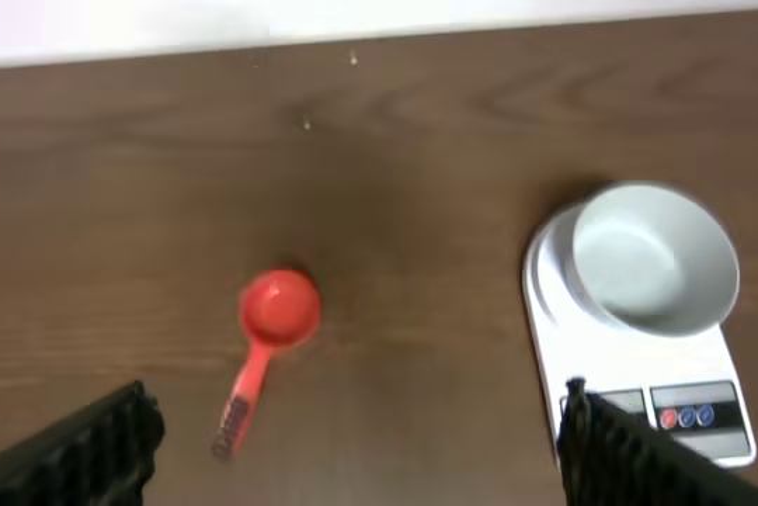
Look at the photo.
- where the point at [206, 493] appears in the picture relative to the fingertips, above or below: below
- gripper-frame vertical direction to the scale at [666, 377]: down
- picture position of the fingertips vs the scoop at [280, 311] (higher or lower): lower
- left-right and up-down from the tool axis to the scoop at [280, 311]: left by 7.1 centimeters / down by 14.6 centimeters
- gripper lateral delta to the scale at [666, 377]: right by 24.1 centimeters
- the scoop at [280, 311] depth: 39.4 centimeters
